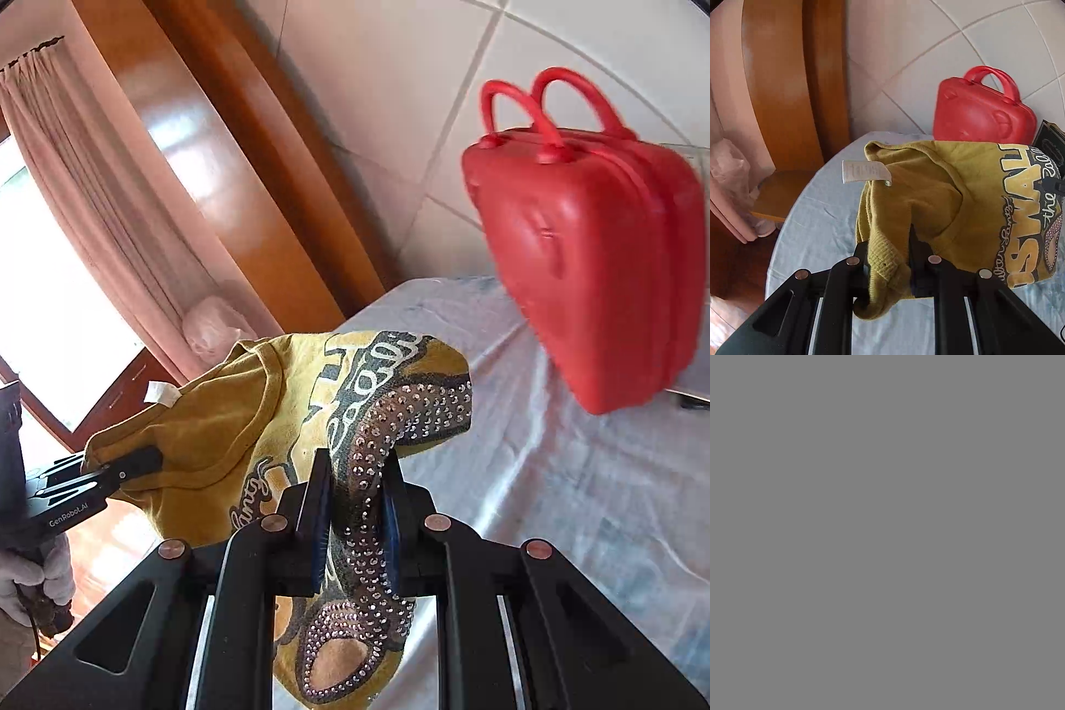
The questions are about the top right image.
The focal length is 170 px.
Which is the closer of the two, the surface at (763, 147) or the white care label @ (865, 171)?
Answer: white care label @ (865, 171)
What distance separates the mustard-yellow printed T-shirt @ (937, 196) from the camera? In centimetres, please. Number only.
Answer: 12
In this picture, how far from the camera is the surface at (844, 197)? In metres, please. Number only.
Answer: 0.38
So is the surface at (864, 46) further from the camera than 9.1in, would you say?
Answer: Yep
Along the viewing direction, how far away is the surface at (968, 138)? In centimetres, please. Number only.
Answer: 39
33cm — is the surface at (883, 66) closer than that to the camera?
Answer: Nope
